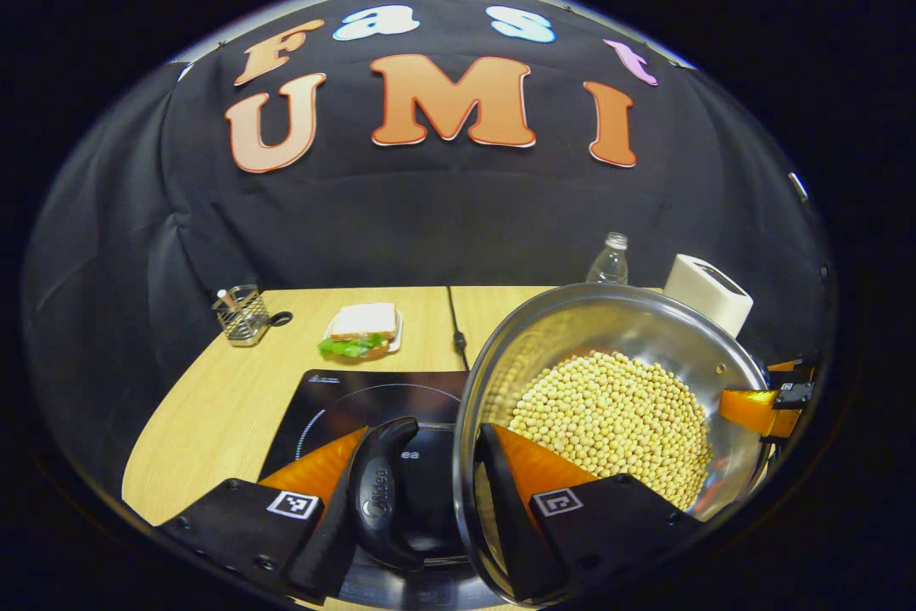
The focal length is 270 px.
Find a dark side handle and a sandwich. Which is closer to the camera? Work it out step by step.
Dark side handle: pixel (374, 484), depth ≈ 8.4 cm
Sandwich: pixel (363, 333), depth ≈ 41.0 cm
Depths: 8.4 < 41.0
Answer: dark side handle
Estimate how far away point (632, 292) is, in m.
0.186
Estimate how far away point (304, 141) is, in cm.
43.7
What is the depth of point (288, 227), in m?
0.589
